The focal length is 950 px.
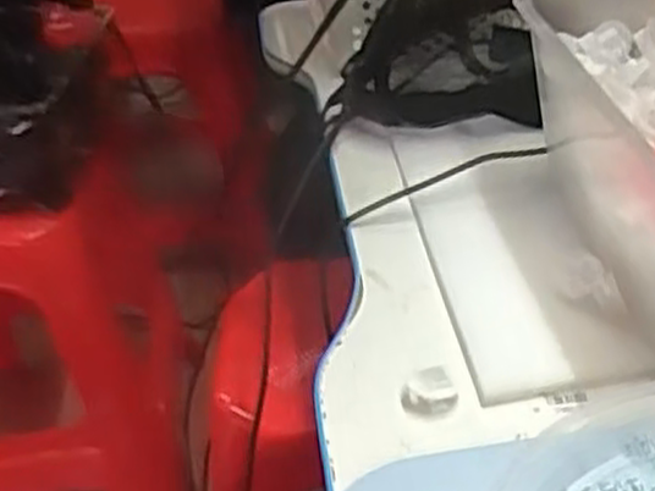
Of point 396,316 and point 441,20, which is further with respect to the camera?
point 441,20

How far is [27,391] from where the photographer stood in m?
1.737

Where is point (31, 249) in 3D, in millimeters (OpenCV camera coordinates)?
(-331, 6, 1145)

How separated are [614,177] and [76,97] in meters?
0.775

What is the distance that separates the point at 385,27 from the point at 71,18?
74.5 centimetres

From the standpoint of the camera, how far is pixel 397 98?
2.702ft

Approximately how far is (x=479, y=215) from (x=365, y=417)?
0.209 m

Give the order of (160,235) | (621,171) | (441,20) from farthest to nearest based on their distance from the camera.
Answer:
(160,235)
(441,20)
(621,171)

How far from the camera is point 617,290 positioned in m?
0.583

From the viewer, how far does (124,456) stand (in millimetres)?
1331

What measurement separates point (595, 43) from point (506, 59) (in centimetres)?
17.0

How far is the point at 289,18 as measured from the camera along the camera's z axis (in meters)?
1.113

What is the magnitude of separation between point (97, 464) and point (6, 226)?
1.151 feet

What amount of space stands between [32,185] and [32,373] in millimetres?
662

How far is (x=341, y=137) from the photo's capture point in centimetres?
84.4

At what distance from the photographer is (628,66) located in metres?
0.663

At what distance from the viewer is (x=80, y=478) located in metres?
1.312

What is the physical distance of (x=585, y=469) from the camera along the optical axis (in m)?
0.402

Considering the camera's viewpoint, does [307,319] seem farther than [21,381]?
No

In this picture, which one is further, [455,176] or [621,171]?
[455,176]

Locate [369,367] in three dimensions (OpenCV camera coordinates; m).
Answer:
(0.027, 0.076, 0.594)

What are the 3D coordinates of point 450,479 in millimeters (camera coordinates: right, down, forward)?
(53, 101, 405)

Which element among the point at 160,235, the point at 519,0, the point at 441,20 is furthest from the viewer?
the point at 160,235
